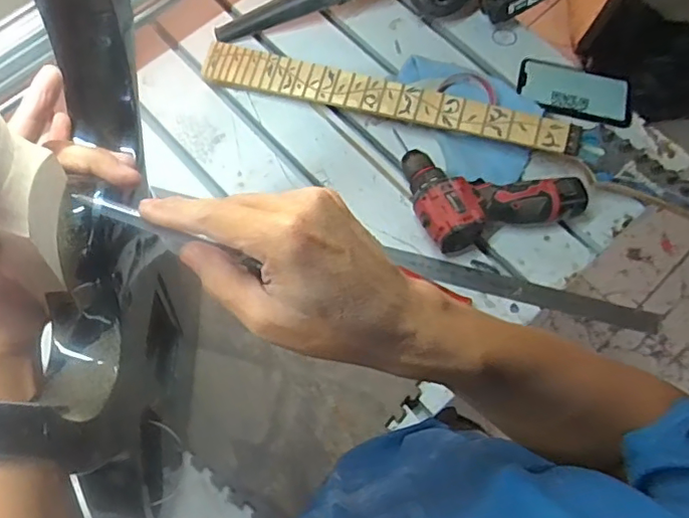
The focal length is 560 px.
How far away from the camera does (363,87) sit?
75.4 cm

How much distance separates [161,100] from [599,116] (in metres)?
0.60

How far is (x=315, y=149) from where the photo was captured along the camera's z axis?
76.1cm

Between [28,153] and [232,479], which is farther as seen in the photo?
[232,479]

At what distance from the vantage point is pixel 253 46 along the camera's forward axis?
2.642 feet

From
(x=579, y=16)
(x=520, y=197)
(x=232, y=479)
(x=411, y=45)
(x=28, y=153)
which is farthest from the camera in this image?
(x=579, y=16)

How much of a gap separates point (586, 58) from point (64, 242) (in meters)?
1.76

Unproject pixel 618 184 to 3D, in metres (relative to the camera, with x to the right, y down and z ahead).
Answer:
(0.338, -0.093, 0.748)

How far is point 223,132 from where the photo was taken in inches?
29.85

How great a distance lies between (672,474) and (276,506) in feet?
1.32

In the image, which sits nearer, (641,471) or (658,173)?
(641,471)

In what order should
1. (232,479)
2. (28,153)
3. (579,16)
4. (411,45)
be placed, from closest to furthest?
(28,153) → (232,479) → (411,45) → (579,16)

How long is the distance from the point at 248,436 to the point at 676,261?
139.8cm

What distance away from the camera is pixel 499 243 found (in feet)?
2.40

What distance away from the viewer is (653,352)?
4.989 ft

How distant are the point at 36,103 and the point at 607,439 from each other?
1.295 ft

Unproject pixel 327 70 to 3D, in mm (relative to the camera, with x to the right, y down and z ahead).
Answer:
(-26, -253, 760)

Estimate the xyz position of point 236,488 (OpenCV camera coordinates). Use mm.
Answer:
(-121, 254, 605)

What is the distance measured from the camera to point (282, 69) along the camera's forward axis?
764 millimetres

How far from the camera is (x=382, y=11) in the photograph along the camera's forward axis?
2.747 ft

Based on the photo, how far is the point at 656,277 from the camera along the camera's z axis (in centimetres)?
156.3

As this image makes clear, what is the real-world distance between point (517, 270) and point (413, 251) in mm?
129

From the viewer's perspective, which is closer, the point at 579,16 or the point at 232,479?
the point at 232,479
